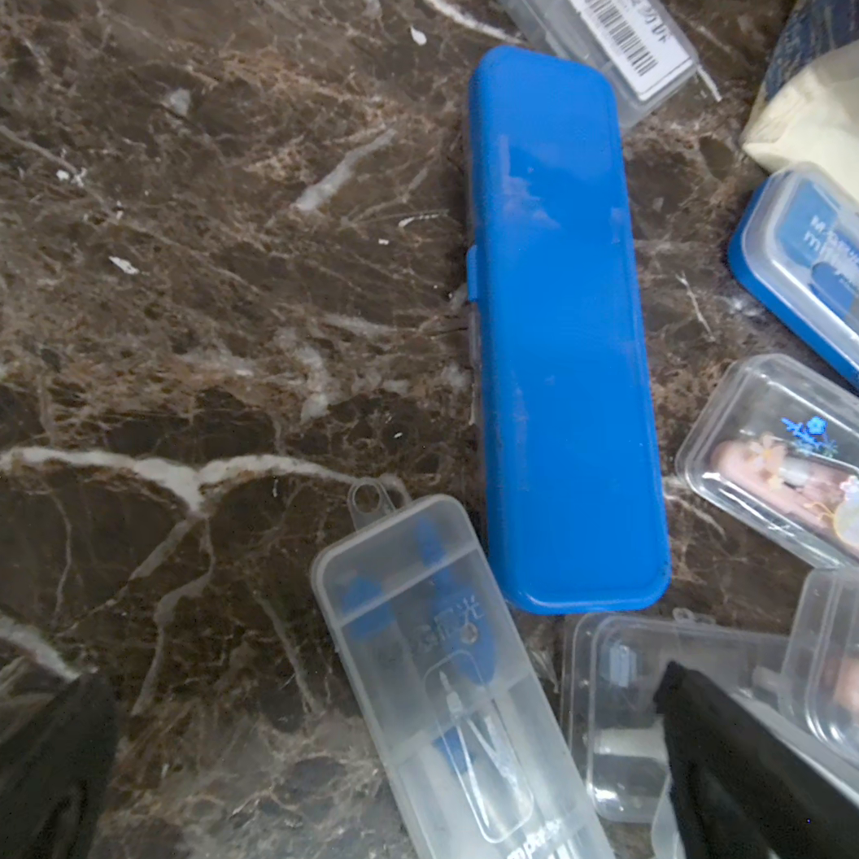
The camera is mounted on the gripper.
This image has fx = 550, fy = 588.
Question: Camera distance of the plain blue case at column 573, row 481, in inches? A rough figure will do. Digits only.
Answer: 6

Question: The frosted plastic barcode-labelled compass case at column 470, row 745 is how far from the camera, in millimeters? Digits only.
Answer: 131

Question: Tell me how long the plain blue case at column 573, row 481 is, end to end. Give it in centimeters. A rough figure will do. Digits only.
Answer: 16

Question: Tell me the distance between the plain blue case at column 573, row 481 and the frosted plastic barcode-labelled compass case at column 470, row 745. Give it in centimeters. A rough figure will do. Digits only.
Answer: 7

